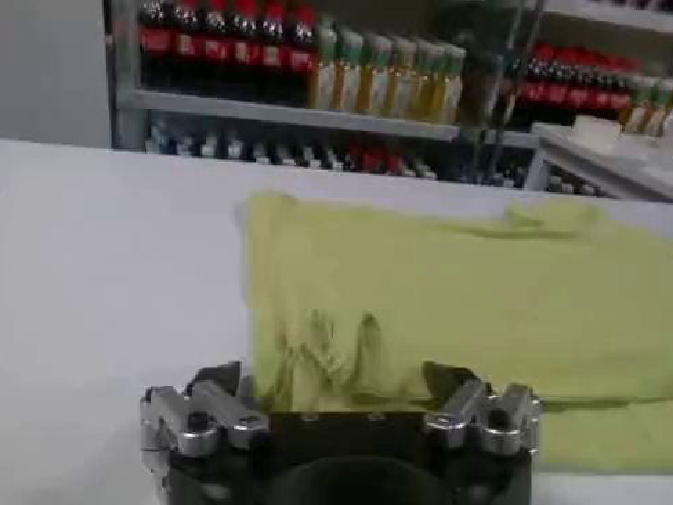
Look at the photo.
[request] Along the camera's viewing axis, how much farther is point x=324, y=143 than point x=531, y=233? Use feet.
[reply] 3.2 feet more distance.
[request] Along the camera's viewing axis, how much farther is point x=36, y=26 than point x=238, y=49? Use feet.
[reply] 1.2 feet more distance.
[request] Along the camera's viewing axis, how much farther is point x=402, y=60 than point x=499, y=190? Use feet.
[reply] 2.0 feet more distance.
